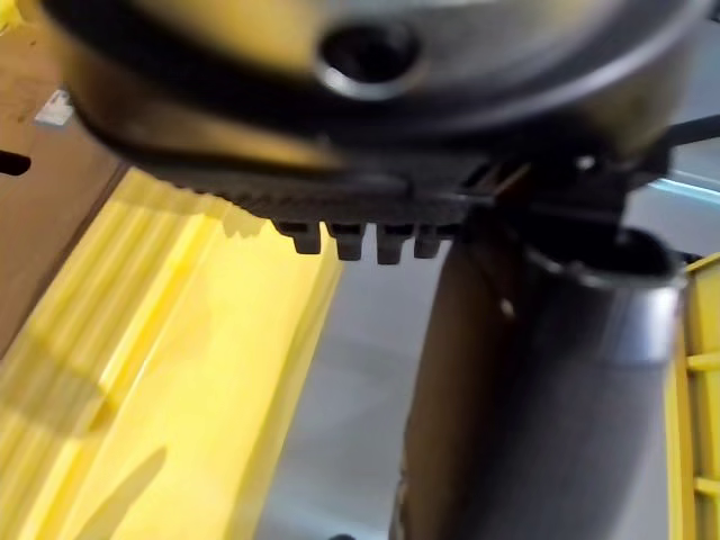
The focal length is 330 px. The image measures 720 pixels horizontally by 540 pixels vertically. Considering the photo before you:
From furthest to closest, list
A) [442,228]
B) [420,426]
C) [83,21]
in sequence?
[442,228] → [420,426] → [83,21]

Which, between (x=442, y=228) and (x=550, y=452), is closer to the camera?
(x=550, y=452)

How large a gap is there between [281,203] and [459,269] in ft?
0.12

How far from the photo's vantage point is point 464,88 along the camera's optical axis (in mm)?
46

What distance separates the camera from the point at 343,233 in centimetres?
11.3

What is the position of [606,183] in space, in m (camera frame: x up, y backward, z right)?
(0.017, -0.054, 0.037)

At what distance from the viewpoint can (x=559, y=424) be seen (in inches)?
1.85

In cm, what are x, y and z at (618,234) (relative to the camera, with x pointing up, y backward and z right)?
(0.9, -5.3, 3.8)

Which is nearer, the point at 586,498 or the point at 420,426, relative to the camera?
the point at 586,498

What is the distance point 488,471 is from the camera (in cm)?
5.2

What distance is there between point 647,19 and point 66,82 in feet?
0.26

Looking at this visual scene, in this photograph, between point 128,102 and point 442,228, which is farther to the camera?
point 442,228

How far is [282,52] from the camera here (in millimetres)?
45

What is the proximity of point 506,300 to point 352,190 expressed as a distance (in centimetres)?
3.1

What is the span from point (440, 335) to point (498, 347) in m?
0.02

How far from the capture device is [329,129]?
0.05 metres

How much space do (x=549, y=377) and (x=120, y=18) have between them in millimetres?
73

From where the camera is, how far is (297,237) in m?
0.12

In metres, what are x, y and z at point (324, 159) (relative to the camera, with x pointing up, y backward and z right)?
(0.020, -0.051, -0.008)

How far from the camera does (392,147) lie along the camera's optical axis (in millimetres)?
50

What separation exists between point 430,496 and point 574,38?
0.07 m

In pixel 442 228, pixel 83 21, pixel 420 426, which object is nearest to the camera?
pixel 83 21

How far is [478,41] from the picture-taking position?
0.04m
